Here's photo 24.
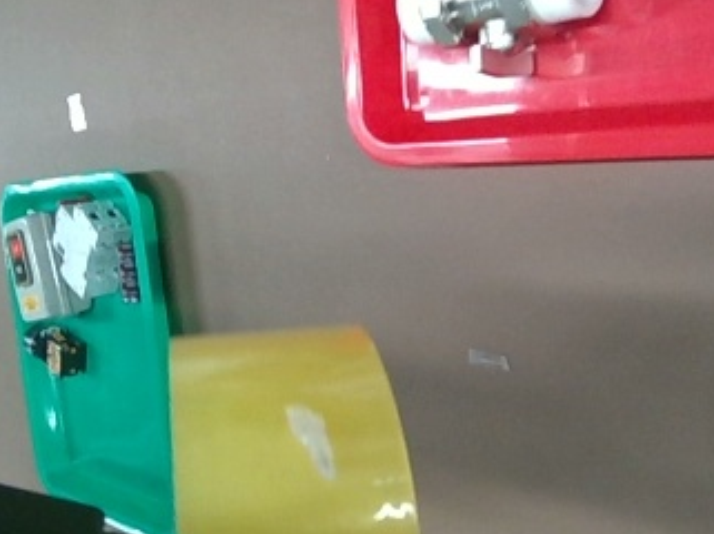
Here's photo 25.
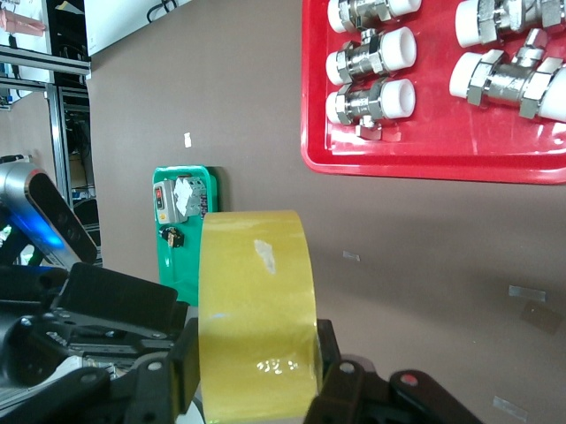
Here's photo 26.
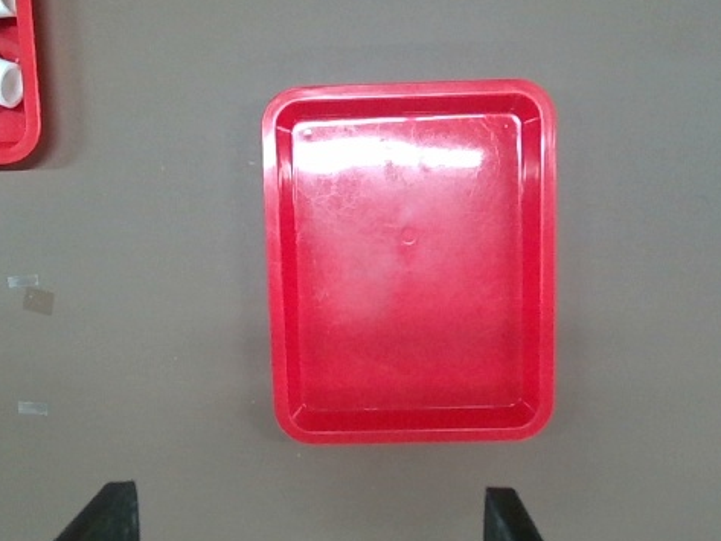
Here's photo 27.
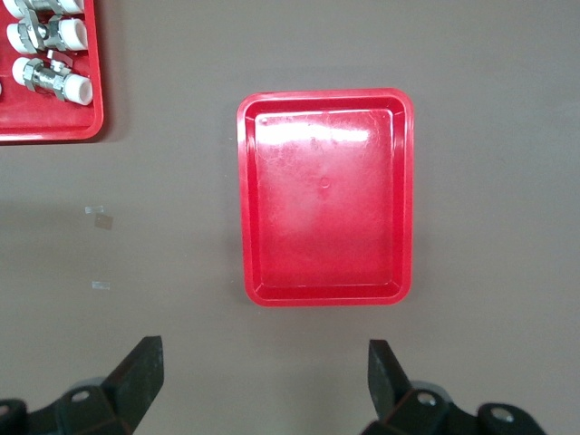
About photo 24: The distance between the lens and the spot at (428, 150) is 48.9 cm.
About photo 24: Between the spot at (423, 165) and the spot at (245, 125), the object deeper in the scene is the spot at (245, 125).
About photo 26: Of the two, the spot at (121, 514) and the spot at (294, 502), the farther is the spot at (294, 502).
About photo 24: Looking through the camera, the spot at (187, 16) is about 64.8 cm away.
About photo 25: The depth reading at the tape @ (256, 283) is 14.3 cm.
